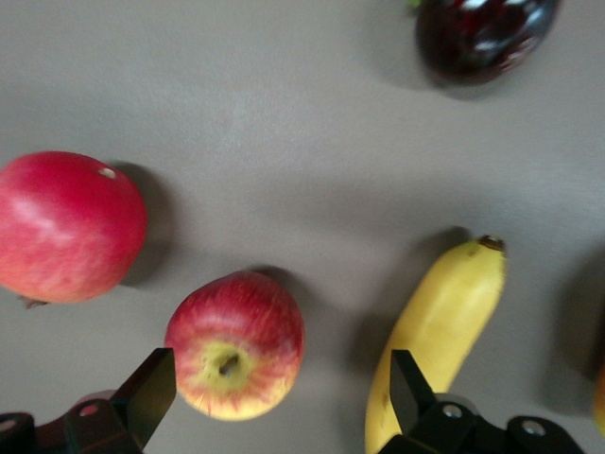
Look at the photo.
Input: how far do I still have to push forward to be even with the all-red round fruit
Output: 0.2 inches
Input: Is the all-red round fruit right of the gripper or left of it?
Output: Left
